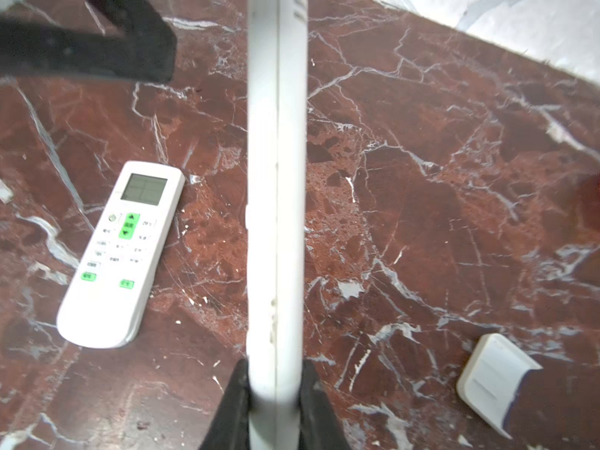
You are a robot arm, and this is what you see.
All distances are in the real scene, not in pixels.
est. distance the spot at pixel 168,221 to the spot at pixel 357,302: 17 centimeters.
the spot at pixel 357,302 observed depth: 22 centimeters.
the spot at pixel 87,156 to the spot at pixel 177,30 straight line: 20 centimeters.
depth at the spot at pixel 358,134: 28 centimeters.
